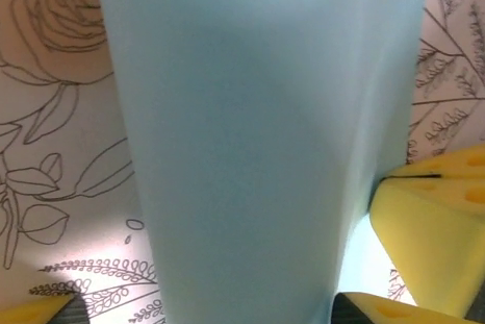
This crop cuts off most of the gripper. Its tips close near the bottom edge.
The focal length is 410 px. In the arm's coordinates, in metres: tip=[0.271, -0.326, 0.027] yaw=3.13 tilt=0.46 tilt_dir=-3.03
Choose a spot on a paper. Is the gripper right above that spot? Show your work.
Paper: pixel (248, 174)
Going straight down, the gripper lands at: (193, 292)
Gap right in the image ≈ 0.012 m
Gap up in the image ≈ 0.031 m
Image right, in the arm's axes = (cos(yaw), sin(yaw)) = (cos(3.13), sin(3.13)) = (-1.000, 0.012)
Image up, in the arm's axes = (-sin(yaw), cos(yaw)) = (-0.012, -1.000)
Move = gap right · image right + gap up · image up = 0.012 · (-1.000, 0.012) + 0.031 · (-0.012, -1.000) = (-0.012, -0.031) m
Goal = tip + move = (0.271, -0.326) + (-0.012, -0.031) = (0.259, -0.357) m
Length of the move = √((-0.012)² + (-0.031)²) = 0.033 m
Lined up (within 0.02 m)? 0.033 ≥ 0.02, so no
